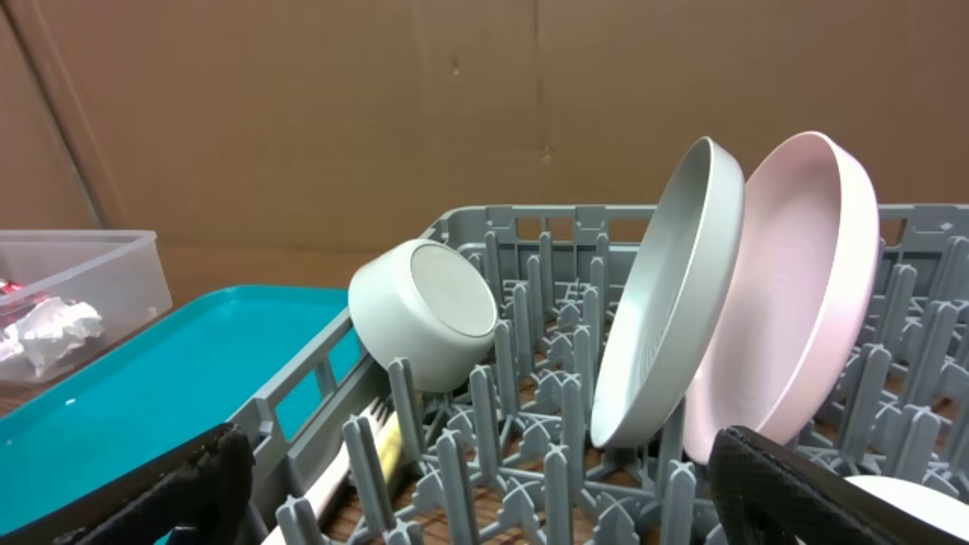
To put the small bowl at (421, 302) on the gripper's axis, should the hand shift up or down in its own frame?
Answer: Down.
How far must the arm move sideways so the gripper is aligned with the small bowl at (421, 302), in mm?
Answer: 40 millimeters left.
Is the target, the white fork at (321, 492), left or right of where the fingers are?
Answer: Left.
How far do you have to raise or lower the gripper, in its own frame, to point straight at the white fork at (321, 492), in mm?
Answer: 166 millimeters down.
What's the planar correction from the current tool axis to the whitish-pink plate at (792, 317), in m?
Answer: 0.161 meters right, 0.056 meters down.
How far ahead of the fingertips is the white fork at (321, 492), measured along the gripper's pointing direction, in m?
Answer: 0.134 meters.
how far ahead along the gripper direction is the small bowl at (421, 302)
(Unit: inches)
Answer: 8.3 inches.
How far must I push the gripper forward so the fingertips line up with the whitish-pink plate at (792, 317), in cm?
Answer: 14.9 centimeters.
